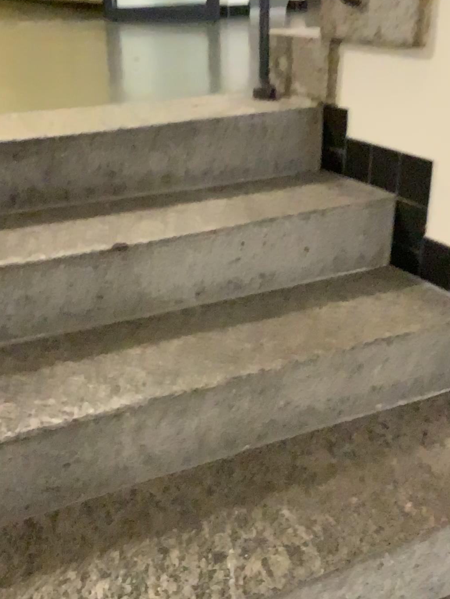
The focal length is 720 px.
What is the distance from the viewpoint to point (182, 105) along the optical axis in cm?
180

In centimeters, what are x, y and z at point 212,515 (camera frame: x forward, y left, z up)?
(112, 2, -34)

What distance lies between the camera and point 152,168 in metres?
1.64

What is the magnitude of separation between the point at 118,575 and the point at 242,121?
1111mm

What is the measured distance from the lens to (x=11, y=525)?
3.59 ft

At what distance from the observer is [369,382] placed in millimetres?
1352

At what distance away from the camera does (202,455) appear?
1.24 metres

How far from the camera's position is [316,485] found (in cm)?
119

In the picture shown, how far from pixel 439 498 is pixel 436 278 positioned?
536mm

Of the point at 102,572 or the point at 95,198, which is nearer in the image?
the point at 102,572

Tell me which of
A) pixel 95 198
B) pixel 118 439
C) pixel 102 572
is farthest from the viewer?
pixel 95 198

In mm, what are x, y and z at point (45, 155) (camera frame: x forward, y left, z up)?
(1534, 386, 310)

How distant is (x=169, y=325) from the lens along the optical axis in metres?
1.39

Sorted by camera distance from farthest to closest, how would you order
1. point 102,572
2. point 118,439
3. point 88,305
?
point 88,305 > point 118,439 > point 102,572

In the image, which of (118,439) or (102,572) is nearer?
(102,572)

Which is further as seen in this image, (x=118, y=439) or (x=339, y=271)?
(x=339, y=271)

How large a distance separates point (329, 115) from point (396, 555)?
1092 millimetres

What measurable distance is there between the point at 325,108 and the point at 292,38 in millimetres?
186

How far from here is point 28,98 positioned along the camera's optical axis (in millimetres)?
1953

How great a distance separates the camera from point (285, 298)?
1501 millimetres

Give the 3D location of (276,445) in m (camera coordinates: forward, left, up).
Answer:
(1.30, -0.09, -0.27)

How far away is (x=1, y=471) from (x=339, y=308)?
72 centimetres

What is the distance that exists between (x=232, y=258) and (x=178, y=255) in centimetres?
12
